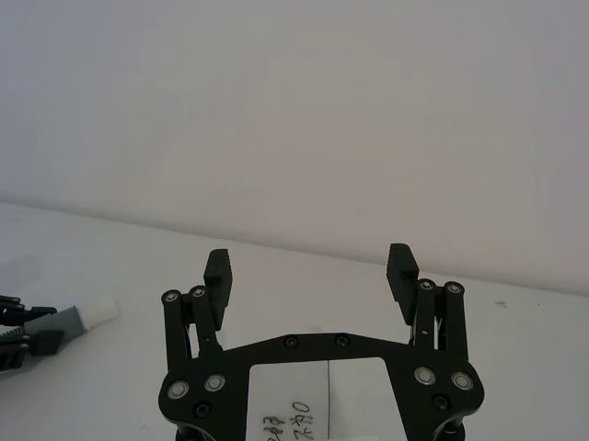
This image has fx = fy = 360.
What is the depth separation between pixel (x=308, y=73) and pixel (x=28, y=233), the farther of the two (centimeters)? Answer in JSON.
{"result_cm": 7.7}

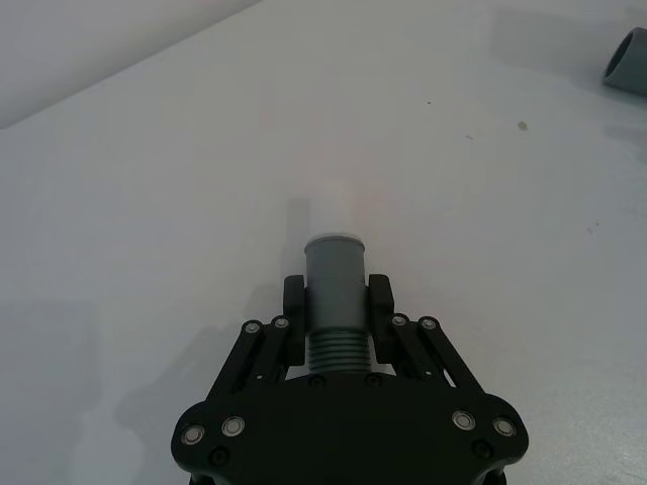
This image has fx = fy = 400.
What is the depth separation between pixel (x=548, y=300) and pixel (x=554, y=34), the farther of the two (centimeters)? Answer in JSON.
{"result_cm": 8.9}

